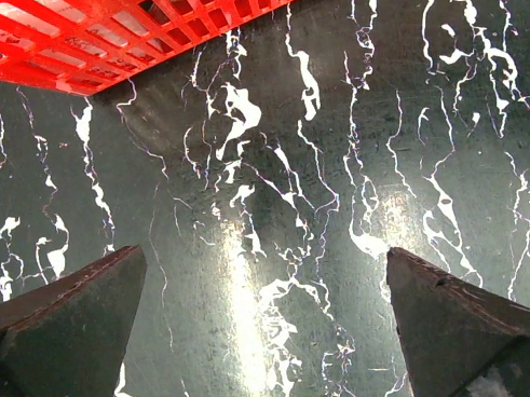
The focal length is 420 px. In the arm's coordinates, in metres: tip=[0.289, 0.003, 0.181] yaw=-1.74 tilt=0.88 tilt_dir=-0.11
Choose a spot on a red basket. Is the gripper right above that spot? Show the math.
Red basket: at (76, 14)
Spot straight below the gripper: (281, 228)
Gap right in the image ~ -0.096 m
Gap up in the image ~ 0.108 m
Image right, in the arm's axes = (cos(yaw), sin(yaw)) = (cos(-1.74), sin(-1.74)) = (-0.168, -0.986)
Image up, in the arm's axes = (-sin(yaw), cos(yaw)) = (0.986, -0.168)
Move = gap right * image right + gap up * image up = -0.096 * (-0.168, -0.986) + 0.108 * (0.986, -0.168) = (0.123, 0.077) m
New position = tip + move = (0.289, 0.003) + (0.123, 0.077) = (0.412, 0.080) m
Length of the move = sqrt(0.123**2 + 0.077**2) = 0.145 m
Lined up (within 0.02 m)? 0.145 >= 0.02, so no
